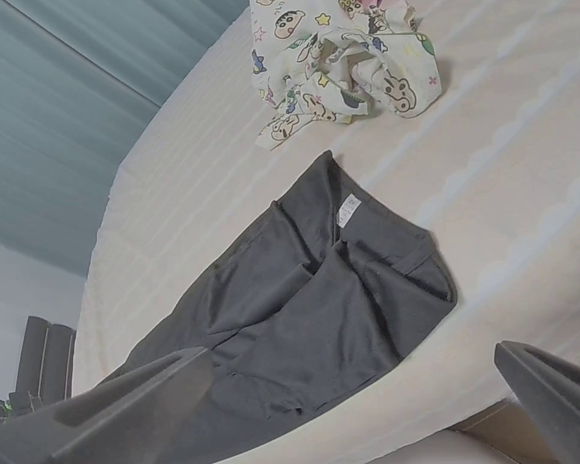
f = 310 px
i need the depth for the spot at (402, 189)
0.262 m.
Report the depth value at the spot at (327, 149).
0.329 m.
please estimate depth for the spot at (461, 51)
0.262 m.
